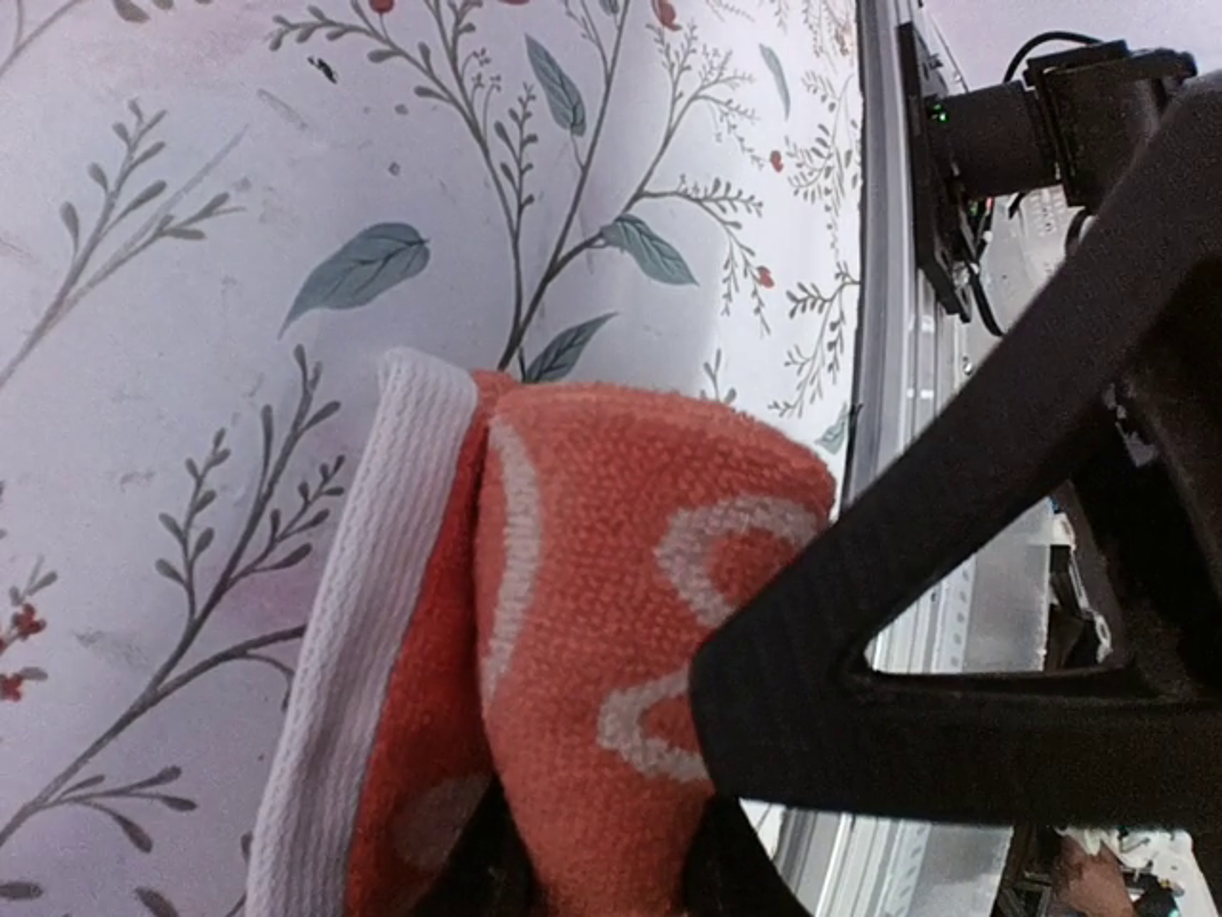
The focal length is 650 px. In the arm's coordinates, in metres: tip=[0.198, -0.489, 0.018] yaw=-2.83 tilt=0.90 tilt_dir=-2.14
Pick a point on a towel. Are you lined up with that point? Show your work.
Towel: at (545, 543)
Spot straight below the gripper: (536, 748)
Offset right in the picture ≈ -0.024 m
Offset up in the picture ≈ 0.040 m
Picture right, in the arm's axes = (cos(yaw), sin(yaw)) = (cos(-2.83), sin(-2.83)) = (-0.952, -0.307)
Picture up, in the arm's axes = (-sin(yaw), cos(yaw)) = (0.307, -0.952)
Move = offset right * picture right + offset up * picture up = -0.024 * (-0.952, -0.307) + 0.040 * (0.307, -0.952) = (0.035, -0.031) m
Target = tip + move = (0.198, -0.489) + (0.035, -0.031) = (0.233, -0.520) m
Length of the move = sqrt(0.035^2 + (-0.031)^2) = 0.047 m
Lined up (within 0.02 m)? 0.047 >= 0.02, so no
